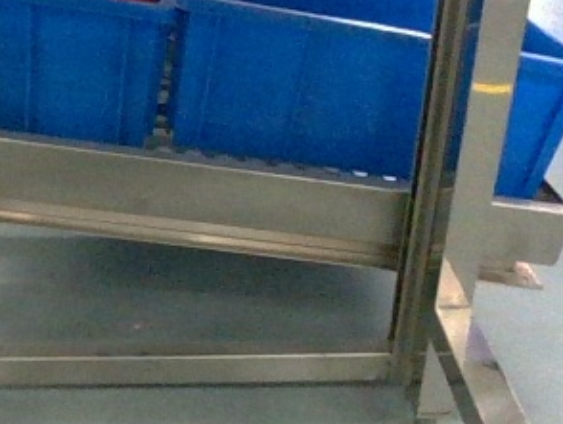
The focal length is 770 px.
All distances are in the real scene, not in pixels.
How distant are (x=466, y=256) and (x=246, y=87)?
0.296m

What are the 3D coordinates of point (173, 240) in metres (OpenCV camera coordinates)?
(-0.127, 0.034, 0.890)

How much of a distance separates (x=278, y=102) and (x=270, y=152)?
6.2cm

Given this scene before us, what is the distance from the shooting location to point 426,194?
804 millimetres

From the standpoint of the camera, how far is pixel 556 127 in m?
0.910

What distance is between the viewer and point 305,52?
84.4 cm

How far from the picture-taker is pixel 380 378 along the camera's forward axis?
37.99 inches

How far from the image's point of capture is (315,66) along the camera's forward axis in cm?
85.5

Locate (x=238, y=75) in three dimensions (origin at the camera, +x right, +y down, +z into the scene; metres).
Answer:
(-0.049, -0.147, 0.847)

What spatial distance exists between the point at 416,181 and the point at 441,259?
9.1cm

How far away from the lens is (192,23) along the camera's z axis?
2.645ft

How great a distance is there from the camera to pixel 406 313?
2.858 ft

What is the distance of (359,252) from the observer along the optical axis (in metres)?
0.926

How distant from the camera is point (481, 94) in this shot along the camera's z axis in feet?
2.295

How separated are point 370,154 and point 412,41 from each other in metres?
0.139

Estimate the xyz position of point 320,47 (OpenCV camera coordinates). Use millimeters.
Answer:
(40, -176, 843)
